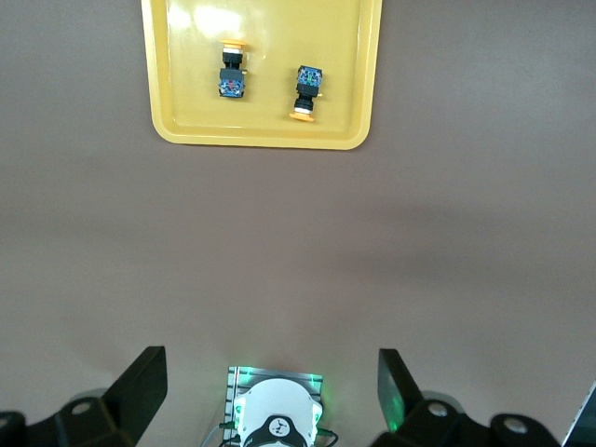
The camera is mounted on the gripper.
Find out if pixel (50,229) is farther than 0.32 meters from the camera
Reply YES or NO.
YES

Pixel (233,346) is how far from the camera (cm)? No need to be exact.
Roughly 71 centimeters

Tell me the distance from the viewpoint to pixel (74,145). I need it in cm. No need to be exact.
Roughly 59 centimeters

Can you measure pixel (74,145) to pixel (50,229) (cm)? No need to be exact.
Roughly 16 centimeters

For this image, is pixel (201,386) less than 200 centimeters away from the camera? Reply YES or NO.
YES

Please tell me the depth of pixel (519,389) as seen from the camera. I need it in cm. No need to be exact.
Roughly 75 centimeters

